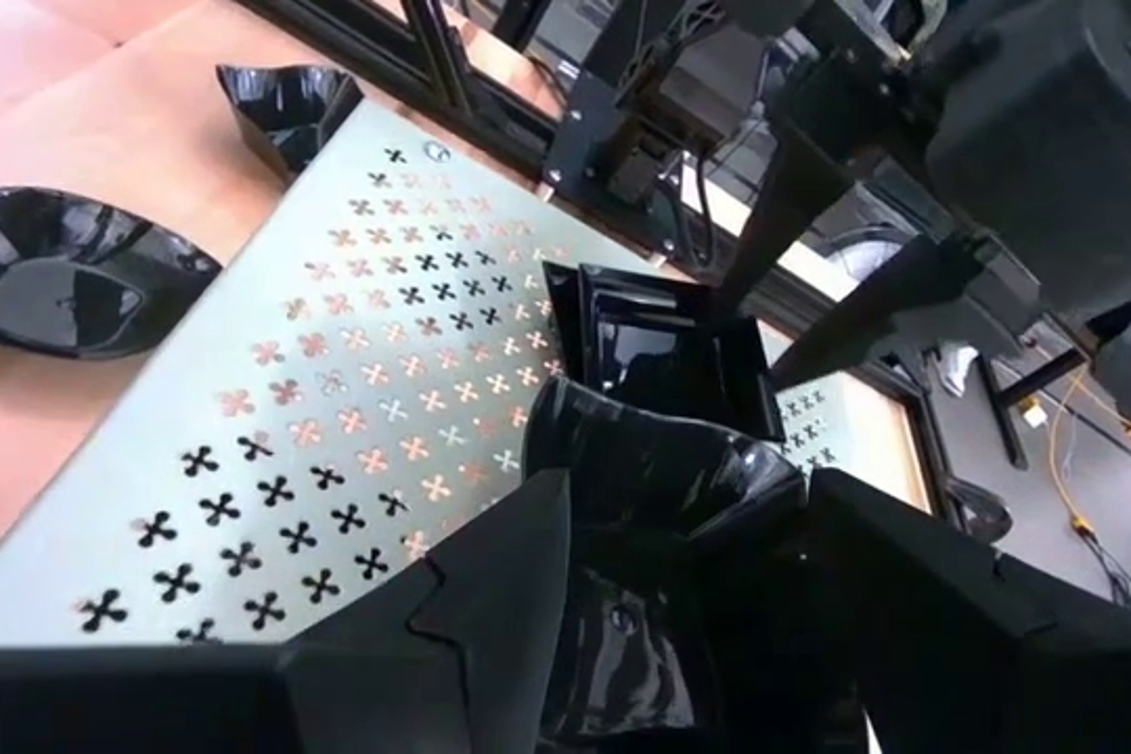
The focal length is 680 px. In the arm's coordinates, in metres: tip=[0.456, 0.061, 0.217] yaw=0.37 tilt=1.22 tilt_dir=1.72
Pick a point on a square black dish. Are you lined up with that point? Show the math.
Square black dish: at (675, 363)
Going straight down, the gripper lands at: (520, 654)
Error right in the picture: about 0.037 m
Error up in the picture: about 0.104 m
Picture right, in the arm's axes = (cos(yaw), sin(yaw)) = (cos(0.37), sin(0.37)) = (0.932, 0.362)
Picture up, in the arm's axes = (-sin(yaw), cos(yaw)) = (-0.362, 0.932)
Move = error right * picture right + error up * picture up = 0.037 * (0.932, 0.362) + 0.104 * (-0.362, 0.932) = (-0.003, 0.110) m
Goal = tip + move = (0.456, 0.061) + (-0.003, 0.110) = (0.453, 0.171) m
Distance to move = sqrt((-0.003)^2 + 0.110^2) = 0.110 m
Lined up (within 0.02 m)? 0.110 >= 0.02, so no
